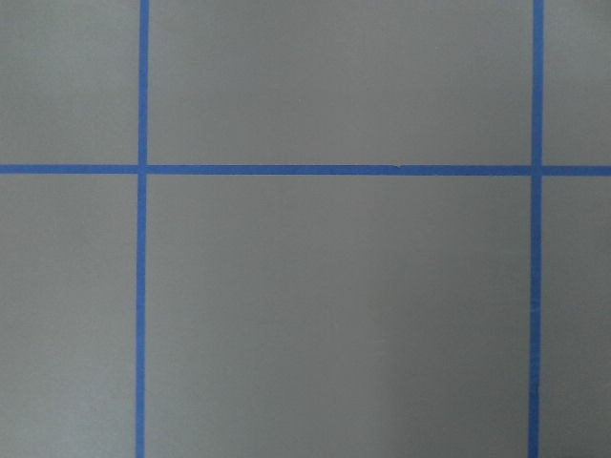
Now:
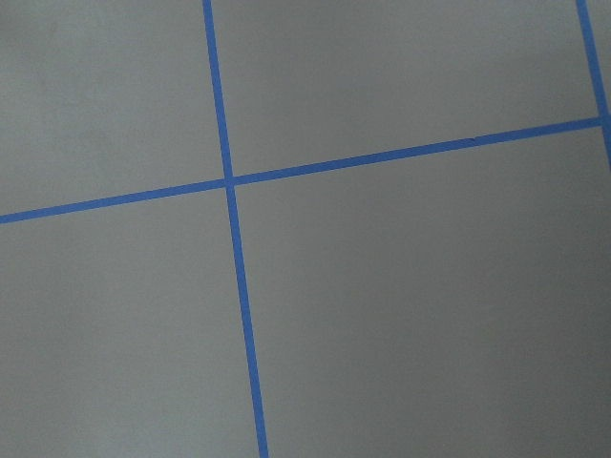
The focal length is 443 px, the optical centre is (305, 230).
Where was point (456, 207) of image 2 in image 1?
[369, 235]
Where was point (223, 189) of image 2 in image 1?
[135, 175]
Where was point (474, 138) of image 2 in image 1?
[399, 167]
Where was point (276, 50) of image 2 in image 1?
[211, 35]
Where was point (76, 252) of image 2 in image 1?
out of view
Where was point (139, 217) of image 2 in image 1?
[45, 191]
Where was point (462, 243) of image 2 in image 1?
[368, 273]
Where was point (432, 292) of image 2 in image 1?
[330, 317]
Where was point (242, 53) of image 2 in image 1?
[174, 33]
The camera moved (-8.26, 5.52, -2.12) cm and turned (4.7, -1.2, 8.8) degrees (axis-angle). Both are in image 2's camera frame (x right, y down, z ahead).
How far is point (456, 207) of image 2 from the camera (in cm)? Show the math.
In image 1: (369, 235)
Lens distortion: small
Corrected for the turn = (369, 235) rotated by (-4.7, 1.2, -8.8) degrees = (382, 261)
Disparity in x = 382 - 456 = -74 px
Pixels from centre = 382 - 305 = 77 px
Depth = (focal length * move right - pixels from centre * move ahead) / disparity = (443 * (-8.26) - 77 * (-2.12)) / (-74) = (-3659.18 - (-163.24)) / (-74) = -3495.94 / (-74) = 47.2 cm
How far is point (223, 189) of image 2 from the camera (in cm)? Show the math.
In image 1: (135, 175)
Lens distortion: small
Corrected for the turn = (135, 175) rotated by (-4.7, 1.2, -8.8) degrees = (143, 237)
Disparity in x = 143 - 223 = -80 px
Pixels from centre = 143 - 305 = -162 px
Depth = (focal length * move right - pixels from centre * move ahead) / disparity = (443 * (-8.26) - (-162) * (-2.12)) / (-80) = (-3659.18 - 343.44) / (-80) = -4002.62 / (-80) = 50.0 cm
